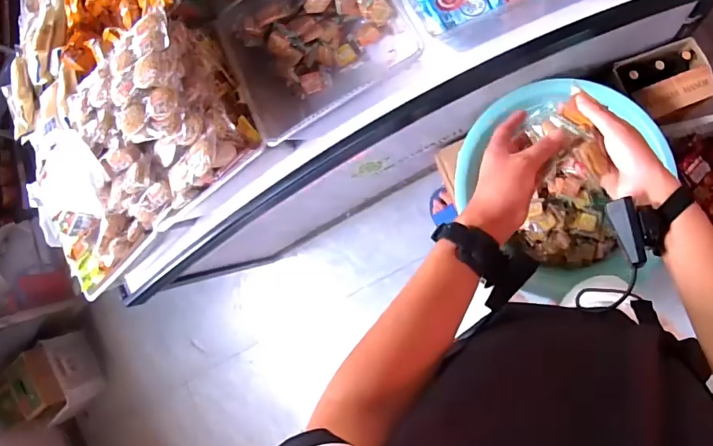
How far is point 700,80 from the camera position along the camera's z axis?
950 millimetres

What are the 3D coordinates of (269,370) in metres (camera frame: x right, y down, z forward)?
(-0.338, 0.537, 1.748)

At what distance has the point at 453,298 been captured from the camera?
1.409 ft

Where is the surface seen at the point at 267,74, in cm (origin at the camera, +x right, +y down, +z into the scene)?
(-18.2, -29.9, 92.9)

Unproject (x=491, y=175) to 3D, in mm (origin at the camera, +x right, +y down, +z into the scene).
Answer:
(138, -51, 492)

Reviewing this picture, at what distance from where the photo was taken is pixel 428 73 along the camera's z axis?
2.641 feet

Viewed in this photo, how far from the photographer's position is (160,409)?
2003 mm

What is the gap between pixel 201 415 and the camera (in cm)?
188.8

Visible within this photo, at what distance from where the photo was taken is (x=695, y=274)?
0.388 meters

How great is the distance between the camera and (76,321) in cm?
223.2

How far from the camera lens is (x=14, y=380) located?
2.190 meters

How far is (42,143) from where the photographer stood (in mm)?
942
